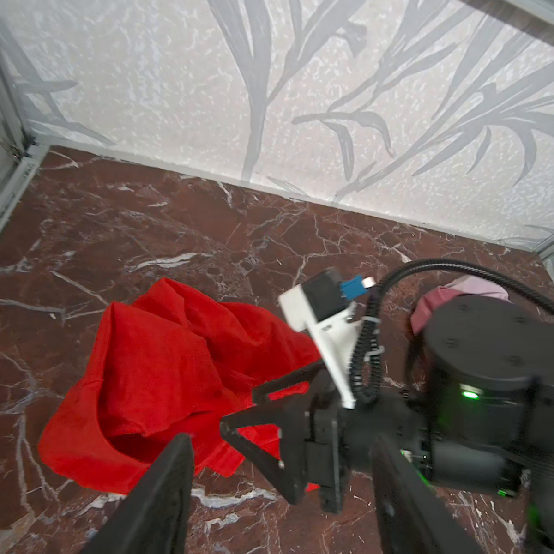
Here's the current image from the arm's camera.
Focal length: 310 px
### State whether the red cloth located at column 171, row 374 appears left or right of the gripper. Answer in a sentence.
To bring the tool in line with the red cloth located at column 171, row 374, nudge it left.

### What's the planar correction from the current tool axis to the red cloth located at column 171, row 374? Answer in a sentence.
To line the gripper up with the red cloth located at column 171, row 374 in its own frame, it should move 111 millimeters to the left and 131 millimeters down.

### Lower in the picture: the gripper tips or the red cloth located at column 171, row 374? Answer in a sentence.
In the picture, the gripper tips appear lower than the red cloth located at column 171, row 374.

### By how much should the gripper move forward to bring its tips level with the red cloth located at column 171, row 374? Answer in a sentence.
The red cloth located at column 171, row 374 lies ahead of the gripper tips, along the gripper axis, by 173 millimeters.

